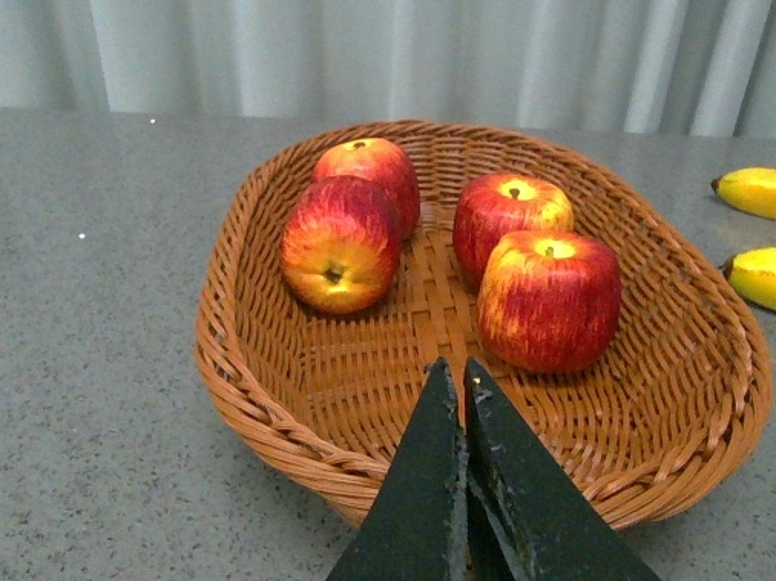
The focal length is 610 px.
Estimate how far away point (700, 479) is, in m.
0.18
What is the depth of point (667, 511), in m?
0.18
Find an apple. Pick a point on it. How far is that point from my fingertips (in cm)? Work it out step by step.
Where the fingertips would meet: pixel (443, 367), depth ≈ 10.2 cm
Apple: pixel (551, 284), depth ≈ 27.1 cm
Forward = object depth − fingertip depth = 27.1 − 10.2 = 16.9 cm
Right of the fingertips ≈ 6.3 cm
Down from the fingertips ≈ -0.1 cm
Distance = √(forward² + right² + down²) = √(16.9² + 6.3² + (-0.1)²) = 18.0 cm
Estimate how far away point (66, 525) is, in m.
0.24
